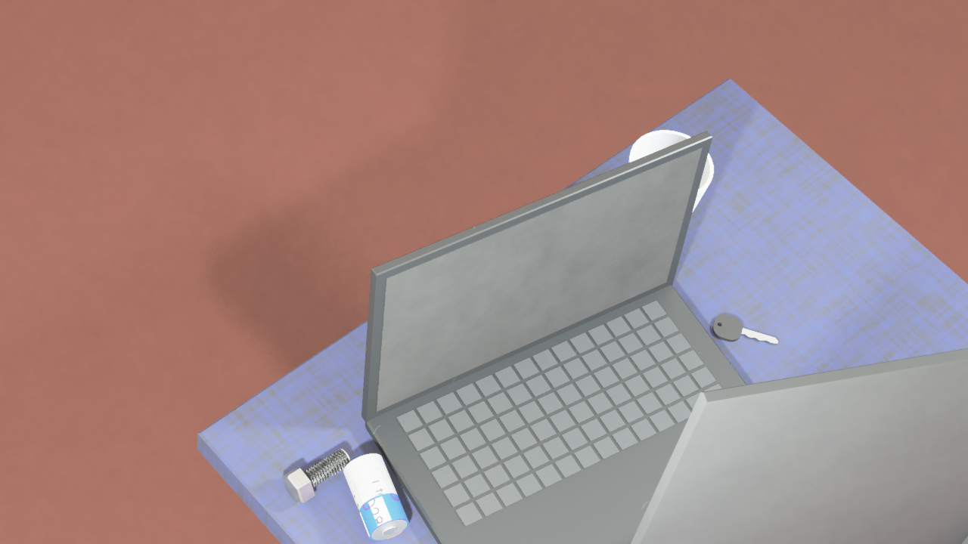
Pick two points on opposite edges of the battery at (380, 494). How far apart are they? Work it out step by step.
True size ~ 3.2 cm
Edge pixels: (356, 504), (395, 489)
Size in pixels = sqrt((395 - 356)**2 + (504 - 489)**2) = 42 px
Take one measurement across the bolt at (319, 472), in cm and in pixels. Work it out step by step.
True size ~ 5.7 cm
Edge pixels: (288, 492), (348, 454)
Size in pixels = sqrt((348 - 288)**2 + (492 - 454)**2) = 71 px
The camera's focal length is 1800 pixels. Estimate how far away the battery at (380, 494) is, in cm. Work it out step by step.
Depth = focal length * true size / size in pixels = 1800 * 3.2 / 42 = 137.1 cm
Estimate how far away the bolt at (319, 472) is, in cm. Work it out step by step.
Depth = focal length * true size / size in pixels = 1800 * 5.7 / 71 = 144.5 cm
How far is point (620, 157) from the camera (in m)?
1.675
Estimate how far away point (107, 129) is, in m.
2.412
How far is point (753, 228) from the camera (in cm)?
164.9
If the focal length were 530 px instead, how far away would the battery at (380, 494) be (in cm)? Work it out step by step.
Depth = focal length * true size / size in pixels = 530 * 3.2 / 42 = 40.4 cm
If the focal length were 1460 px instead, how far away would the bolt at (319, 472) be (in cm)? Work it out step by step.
Depth = focal length * true size / size in pixels = 1460 * 5.7 / 71 = 117.2 cm
